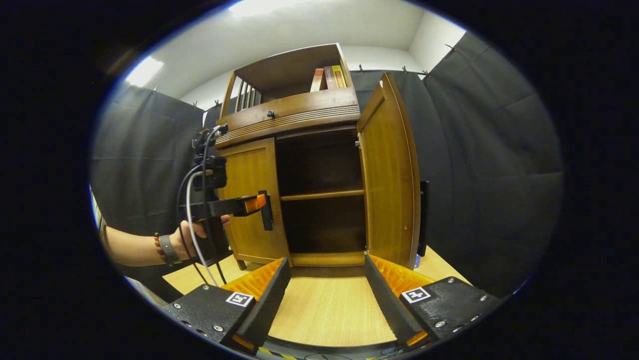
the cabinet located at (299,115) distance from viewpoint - 48.5 centimeters
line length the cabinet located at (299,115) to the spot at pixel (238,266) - 80.1 centimeters
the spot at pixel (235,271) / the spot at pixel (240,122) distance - 76.4 centimeters
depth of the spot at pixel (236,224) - 55.7 centimeters
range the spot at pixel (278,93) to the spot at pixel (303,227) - 101.9 centimeters
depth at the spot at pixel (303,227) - 88.4 centimeters
